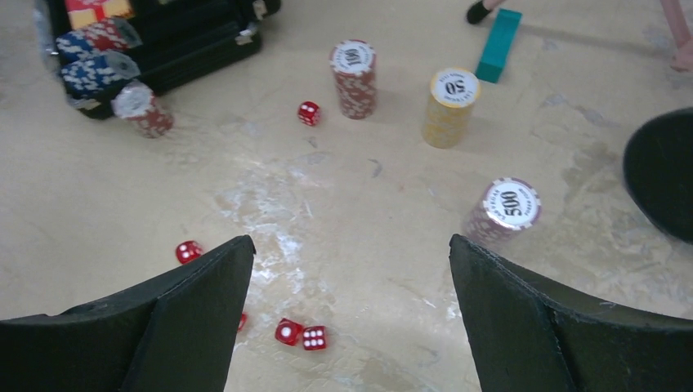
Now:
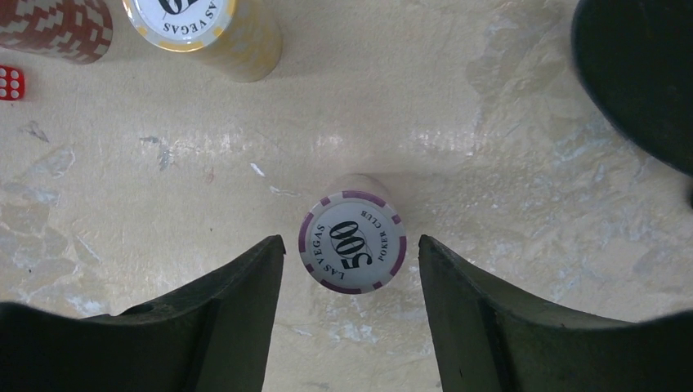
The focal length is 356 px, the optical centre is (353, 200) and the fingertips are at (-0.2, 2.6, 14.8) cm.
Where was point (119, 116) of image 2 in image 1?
[361, 145]
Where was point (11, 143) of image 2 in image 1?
[295, 143]
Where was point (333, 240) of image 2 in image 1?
[502, 198]
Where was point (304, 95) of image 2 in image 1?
[467, 161]
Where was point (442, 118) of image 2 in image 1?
[545, 192]
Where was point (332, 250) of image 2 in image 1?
[500, 203]
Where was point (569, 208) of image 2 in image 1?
[625, 265]
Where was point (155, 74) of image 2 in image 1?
[389, 132]
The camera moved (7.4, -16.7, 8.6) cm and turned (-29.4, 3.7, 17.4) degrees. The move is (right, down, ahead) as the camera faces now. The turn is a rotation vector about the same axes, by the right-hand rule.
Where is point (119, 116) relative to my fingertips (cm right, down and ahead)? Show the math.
Match in image 1: (361, 145)
Lens distortion: small
Without the rotation = (361, 145) rotated by (29.4, -3.7, -17.4) degrees = (283, -73)
Disparity in y = -73 - 116 = -189 px
Pixels from centre = -73 - 200 = -273 px
Depth = (focal length * move down - pixels from centre * move ahead) / disparity = (356 * (-16.7) - (-273) * 8.6) / (-189) = (-5945.2 - (-2347.8)) / (-189) = -3597.4 / (-189) = 19.0 cm
Right of the camera: about -12.6 cm
Down from the camera: about -4.6 cm
Offset = (right, down, depth) - fingertips = (-12.6, -4.6, 19.0) - (-0.2, 2.6, 14.8) = (-12.4, -7.2, 4.2) cm
Between the fingers? no
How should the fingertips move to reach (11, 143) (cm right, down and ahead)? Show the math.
Match in image 1: (295, 143)
Lens distortion: small
Without the rotation = (295, 143) rotated by (29.4, -3.7, -17.4) degrees = (203, -50)
Disparity in y = -50 - 143 = -193 px
Pixels from centre = -50 - 200 = -250 px
Depth = (focal length * move down - pixels from centre * move ahead) / disparity = (356 * (-16.7) - (-250) * 8.6) / (-193) = (-5945.2 - (-2150)) / (-193) = -3795.2 / (-193) = 19.7 cm
Right of the camera: about -19.2 cm
Down from the camera: about -3.2 cm
Offset = (right, down, depth) - fingertips = (-19.2, -3.2, 19.7) - (-0.2, 2.6, 14.8) = (-19.0, -5.8, 4.9) cm
Between the fingers? no
